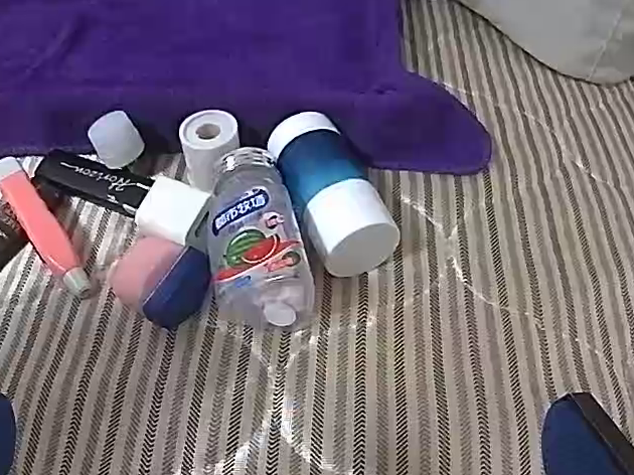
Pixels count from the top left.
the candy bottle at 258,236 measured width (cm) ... 4
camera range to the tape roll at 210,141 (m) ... 0.29
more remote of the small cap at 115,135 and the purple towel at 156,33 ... purple towel
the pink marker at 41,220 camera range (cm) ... 28
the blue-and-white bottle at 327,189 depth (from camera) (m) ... 0.26
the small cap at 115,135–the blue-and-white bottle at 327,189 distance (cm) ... 11
